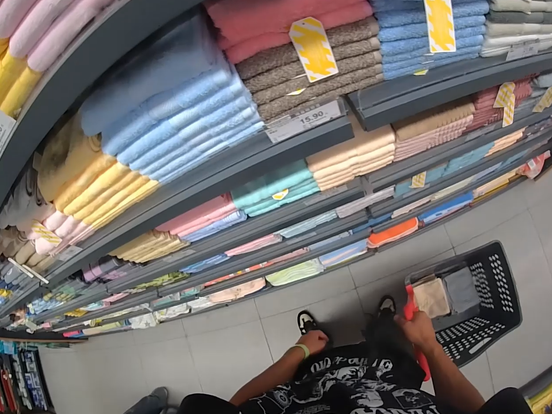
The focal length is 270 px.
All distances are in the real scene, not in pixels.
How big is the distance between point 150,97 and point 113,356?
2.405 metres

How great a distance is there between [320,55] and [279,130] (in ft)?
0.372

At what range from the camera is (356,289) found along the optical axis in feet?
4.474

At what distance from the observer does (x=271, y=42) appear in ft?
0.902

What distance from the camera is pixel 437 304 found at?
1004 millimetres

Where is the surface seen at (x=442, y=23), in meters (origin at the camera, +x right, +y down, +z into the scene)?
(0.181, -0.209, 0.210)

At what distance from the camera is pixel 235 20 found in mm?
229

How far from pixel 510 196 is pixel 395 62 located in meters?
1.343

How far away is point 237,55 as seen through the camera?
0.285m

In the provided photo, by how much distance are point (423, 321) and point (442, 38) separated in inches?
23.02

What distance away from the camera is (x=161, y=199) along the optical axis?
427 mm

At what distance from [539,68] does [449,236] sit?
1122 millimetres

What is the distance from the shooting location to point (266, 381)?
46.5 centimetres

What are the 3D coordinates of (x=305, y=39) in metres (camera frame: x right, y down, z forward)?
(0.031, -0.193, 0.270)

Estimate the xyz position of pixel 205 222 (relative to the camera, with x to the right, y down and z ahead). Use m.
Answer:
(-0.161, 0.035, 0.609)

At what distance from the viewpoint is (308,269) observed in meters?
1.277

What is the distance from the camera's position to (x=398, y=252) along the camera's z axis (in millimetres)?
1340
